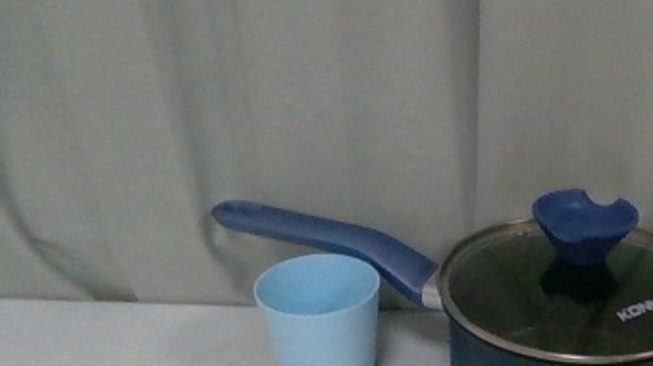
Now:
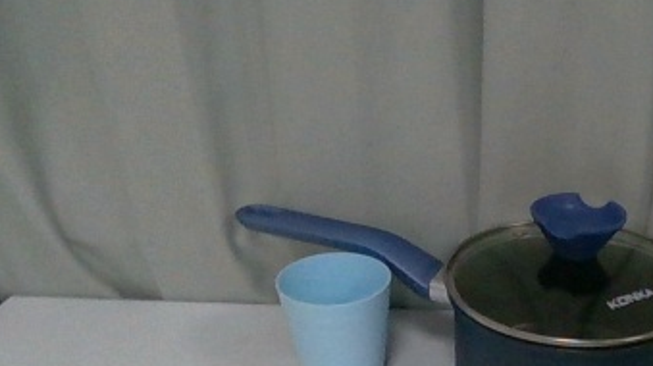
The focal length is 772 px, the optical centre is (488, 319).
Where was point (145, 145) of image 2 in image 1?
[111, 137]
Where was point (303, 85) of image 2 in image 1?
[282, 71]
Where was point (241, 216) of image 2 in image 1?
[218, 214]
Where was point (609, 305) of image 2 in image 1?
[619, 316]
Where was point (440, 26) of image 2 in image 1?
[431, 5]
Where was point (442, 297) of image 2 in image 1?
[435, 303]
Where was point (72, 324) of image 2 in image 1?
[39, 330]
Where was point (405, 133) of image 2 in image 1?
[395, 124]
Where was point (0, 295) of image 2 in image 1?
out of view
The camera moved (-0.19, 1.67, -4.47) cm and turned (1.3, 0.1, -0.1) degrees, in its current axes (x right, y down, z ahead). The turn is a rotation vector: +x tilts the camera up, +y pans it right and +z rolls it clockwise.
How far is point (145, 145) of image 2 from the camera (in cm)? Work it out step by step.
Match in image 1: (111, 137)
Lens distortion: small
Without the rotation = (111, 137) rotated by (-1.3, -0.1, 0.1) degrees = (112, 155)
Disparity in x = 112 - 145 = -33 px
Pixels from centre = 112 - 488 = -376 px
Depth = (focal length * move right - pixels from centre * move ahead) / disparity = (772 * (-0.19) - (-376) * (-4.47)) / (-33) = (-146.68 - 1680.72) / (-33) = -1827.4 / (-33) = 55.4 cm
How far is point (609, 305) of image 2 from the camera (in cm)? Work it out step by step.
Match in image 1: (619, 316)
Lens distortion: small
Without the rotation = (619, 316) rotated by (-1.3, -0.1, 0.1) degrees = (618, 334)
Disparity in y = 334 - 305 = 29 px
Pixels from centre = 334 - 319 = 15 px
Depth = (focal length * move down - pixels from centre * move ahead) / disparity = (772 * 1.67 - 15 * (-4.47)) / 29 = (1289.24 - (-67.05)) / 29 = 1356.29 / 29 = 46.8 cm
